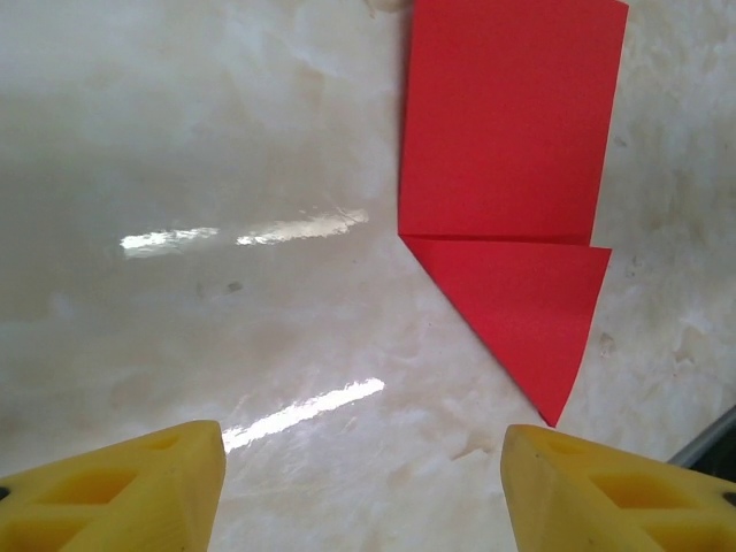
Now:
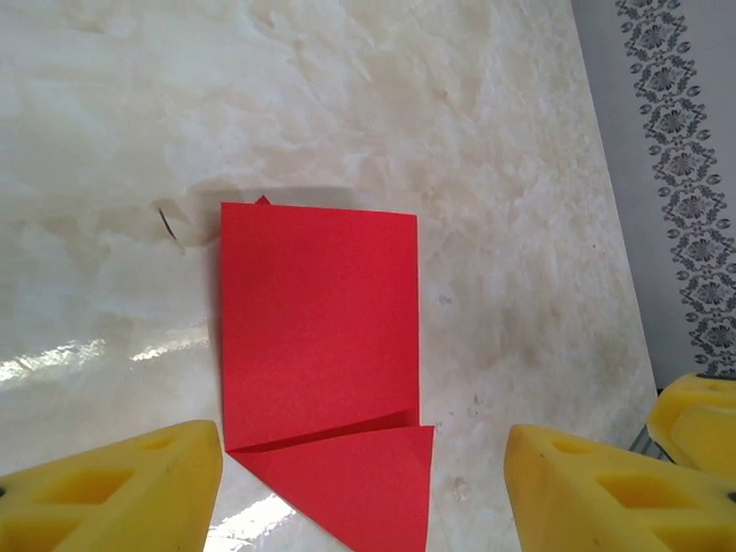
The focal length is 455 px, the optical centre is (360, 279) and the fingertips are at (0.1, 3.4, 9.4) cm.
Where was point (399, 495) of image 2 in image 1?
[560, 319]
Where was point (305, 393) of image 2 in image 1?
[481, 191]
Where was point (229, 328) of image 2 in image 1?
[414, 103]
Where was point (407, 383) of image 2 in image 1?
[585, 205]
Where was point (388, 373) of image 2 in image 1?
[568, 188]
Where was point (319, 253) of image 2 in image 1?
[517, 33]
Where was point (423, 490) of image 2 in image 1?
[586, 319]
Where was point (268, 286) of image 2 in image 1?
[459, 63]
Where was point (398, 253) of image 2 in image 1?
[602, 49]
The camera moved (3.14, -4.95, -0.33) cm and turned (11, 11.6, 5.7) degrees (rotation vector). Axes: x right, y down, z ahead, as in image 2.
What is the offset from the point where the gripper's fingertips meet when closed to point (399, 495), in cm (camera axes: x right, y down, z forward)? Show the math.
In image 1: (560, 319)
Lens distortion: small
With the camera's turn undone = (560, 319) rotated by (-11, -11.6, -5.7) degrees = (469, 389)
Disparity in y = 389 - 495 = -106 px
Pixels from centre = 389 - 279 = 110 px
Depth = (focal length * move down - pixels from centre * move ahead) / disparity = (455 * (-4.95) - 110 * (-0.33)) / (-106) = (-2252.25 - (-36.3)) / (-106) = -2215.95 / (-106) = 20.9 cm
Right of the camera = (x - centre x) * depth / focal length = (399 - 360) * 20.9 / 455 = 1.8 cm
Down from the camera = (y - centre y) * depth / focal length = (495 - 279) * 20.9 / 455 = 9.9 cm
Offset = (right, down, depth) - fingertips = (1.8, 9.9, 20.9) - (0.1, 3.4, 9.4) = (1.7, 6.5, 11.5) cm
Between the fingers? no
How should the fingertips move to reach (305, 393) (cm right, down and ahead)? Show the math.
In image 1: (481, 191)
Lens distortion: small
With the camera's turn undone = (481, 191) rotated by (-11, -11.6, -5.7) degrees = (380, 274)
Disparity in y = 274 - 393 = -119 px
Pixels from centre = 274 - 279 = -5 px
Depth = (focal length * move down - pixels from centre * move ahead) / disparity = (455 * (-4.95) - (-5) * (-0.33)) / (-119) = (-2252.25 - 1.65) / (-119) = -2253.9 / (-119) = 18.9 cm
Right of the camera = (x - centre x) * depth / focal length = (305 - 360) * 18.9 / 455 = -2.3 cm
Down from the camera = (y - centre y) * depth / focal length = (393 - 279) * 18.9 / 455 = 4.7 cm
Offset = (right, down, depth) - fingertips = (-2.3, 4.7, 18.9) - (0.1, 3.4, 9.4) = (-2.4, 1.3, 9.5) cm
Between the fingers? no
